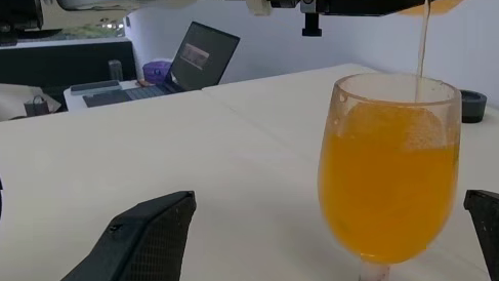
[request] Would a leftward swipe starting at the laptop, as seen by the camera, head toward the drink?
[reply] No
[request] Would the left arm have the shorter reach to the drink, if arms stood at the photo's left and right edges?
[reply] No
[request] If a cord tied at the lens exactly reached the drink, would it be too short for the laptop?
[reply] Yes
